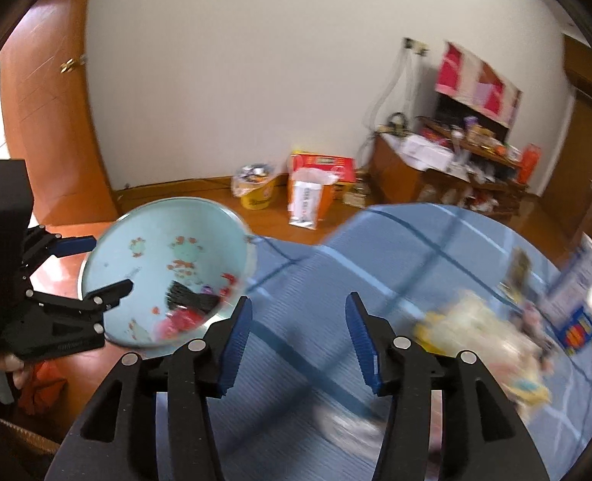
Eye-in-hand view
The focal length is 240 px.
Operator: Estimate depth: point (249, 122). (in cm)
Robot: 117.3 cm.
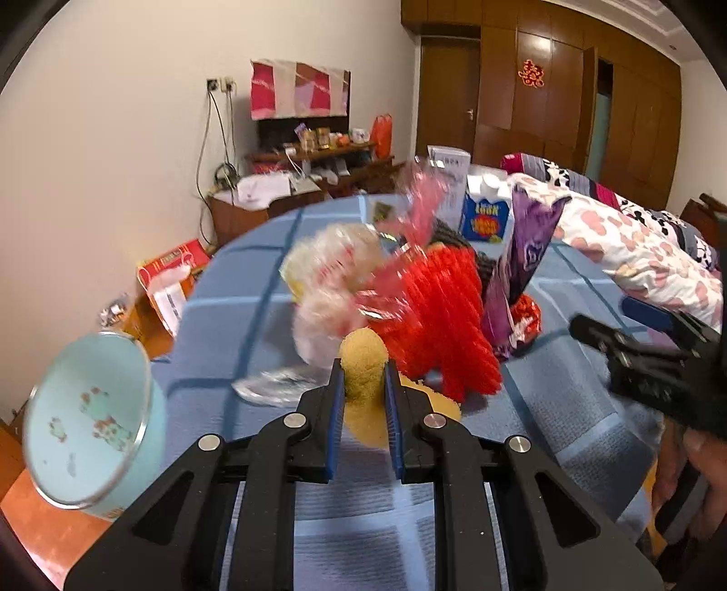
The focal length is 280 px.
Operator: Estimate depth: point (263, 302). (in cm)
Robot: 26.6 cm.
